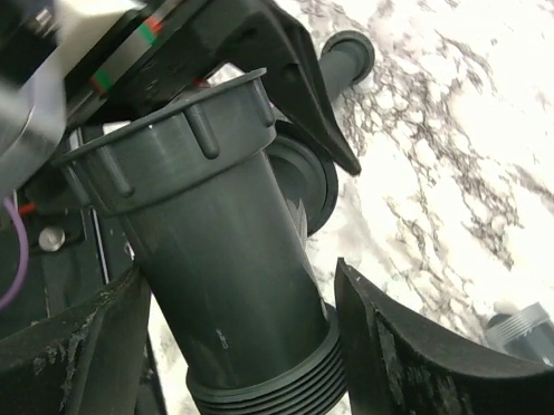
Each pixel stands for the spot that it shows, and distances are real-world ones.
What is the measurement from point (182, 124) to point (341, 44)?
1.588 feet

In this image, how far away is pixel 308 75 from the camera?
0.21 meters

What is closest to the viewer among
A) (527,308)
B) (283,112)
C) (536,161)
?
(283,112)

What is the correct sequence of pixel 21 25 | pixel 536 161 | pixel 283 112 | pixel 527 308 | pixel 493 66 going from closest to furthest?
pixel 21 25 → pixel 283 112 → pixel 527 308 → pixel 536 161 → pixel 493 66

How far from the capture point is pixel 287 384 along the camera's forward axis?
12.4 cm

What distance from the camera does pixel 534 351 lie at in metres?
0.38

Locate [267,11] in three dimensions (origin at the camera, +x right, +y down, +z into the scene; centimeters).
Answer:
(-0.3, -6.2, 13.9)

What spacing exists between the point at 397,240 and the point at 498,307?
12.0cm

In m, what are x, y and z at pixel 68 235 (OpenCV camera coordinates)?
(-0.239, 0.033, 0.493)

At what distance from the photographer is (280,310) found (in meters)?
0.13

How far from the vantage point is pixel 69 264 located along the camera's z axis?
1.579 ft

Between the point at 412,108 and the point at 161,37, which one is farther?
the point at 412,108

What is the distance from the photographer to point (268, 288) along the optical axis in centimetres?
12.5

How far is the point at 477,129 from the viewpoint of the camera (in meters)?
0.55

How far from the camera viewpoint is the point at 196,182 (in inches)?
4.35

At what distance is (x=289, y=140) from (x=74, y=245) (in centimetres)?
38.4

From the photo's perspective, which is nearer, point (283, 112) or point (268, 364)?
point (268, 364)

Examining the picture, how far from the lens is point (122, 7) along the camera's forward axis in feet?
0.44

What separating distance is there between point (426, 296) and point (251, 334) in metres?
0.37

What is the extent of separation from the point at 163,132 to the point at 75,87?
6.7 centimetres

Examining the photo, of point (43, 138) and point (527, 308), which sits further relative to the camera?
point (527, 308)

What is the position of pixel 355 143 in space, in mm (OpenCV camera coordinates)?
(97, -79, 549)

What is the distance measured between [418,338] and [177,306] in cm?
7.1
